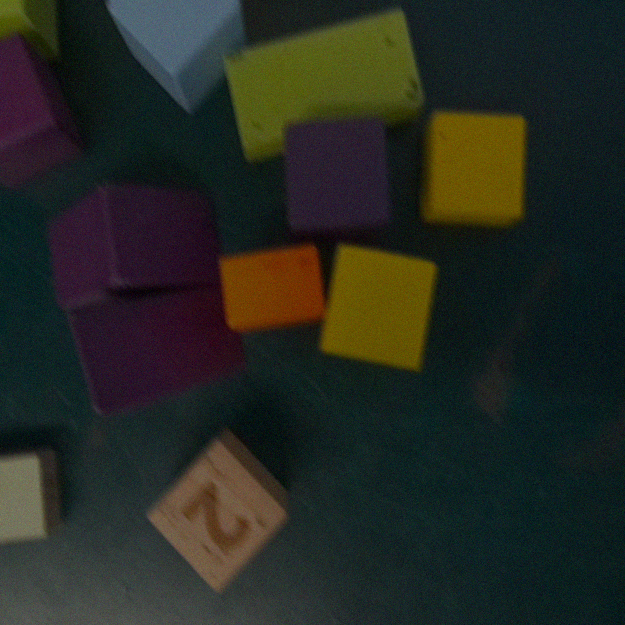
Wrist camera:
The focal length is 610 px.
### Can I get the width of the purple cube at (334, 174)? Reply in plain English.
I'd estimate 1.2 in.

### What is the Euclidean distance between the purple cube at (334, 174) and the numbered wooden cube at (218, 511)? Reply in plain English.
It comes to 3.9 in.

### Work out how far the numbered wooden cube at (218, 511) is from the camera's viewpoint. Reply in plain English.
Somewhere near 7.0 in.

